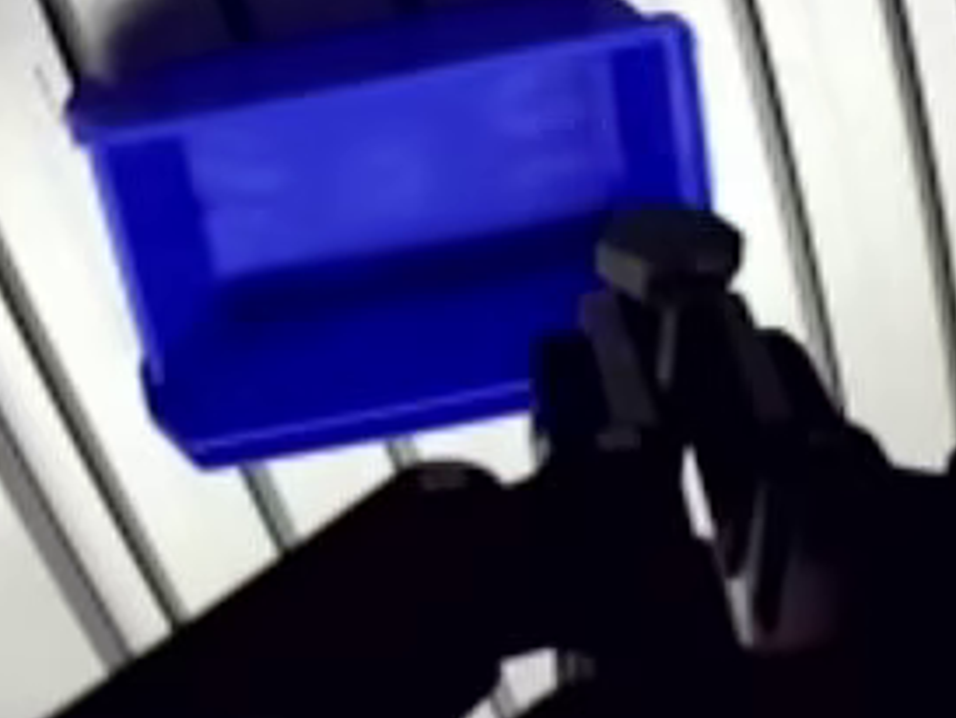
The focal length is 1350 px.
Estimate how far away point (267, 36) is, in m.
0.400
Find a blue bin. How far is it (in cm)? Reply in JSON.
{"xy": [362, 180], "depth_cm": 41.7}
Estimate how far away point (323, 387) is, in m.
0.384
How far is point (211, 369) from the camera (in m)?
0.402
